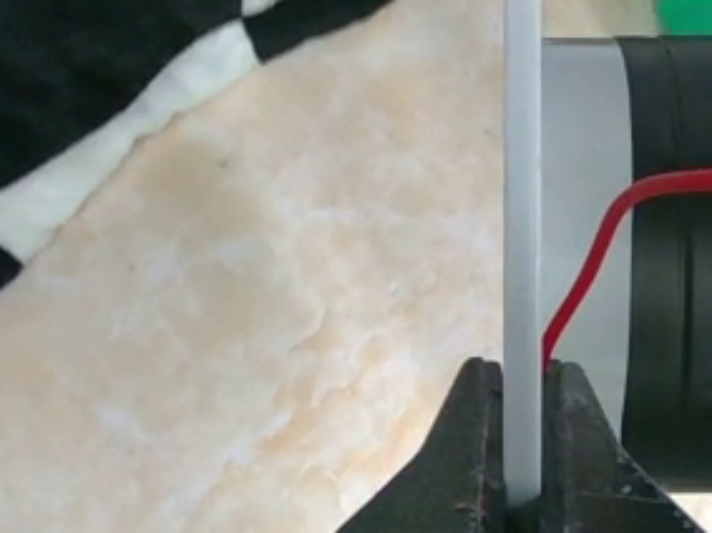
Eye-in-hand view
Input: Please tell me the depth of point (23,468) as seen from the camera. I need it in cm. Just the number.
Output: 49.5
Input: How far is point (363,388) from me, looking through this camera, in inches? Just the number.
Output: 20.2
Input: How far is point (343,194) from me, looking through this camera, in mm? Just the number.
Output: 526
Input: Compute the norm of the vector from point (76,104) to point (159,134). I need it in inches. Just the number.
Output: 3.0
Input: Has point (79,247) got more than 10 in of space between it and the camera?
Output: Yes
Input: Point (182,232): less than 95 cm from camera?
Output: Yes
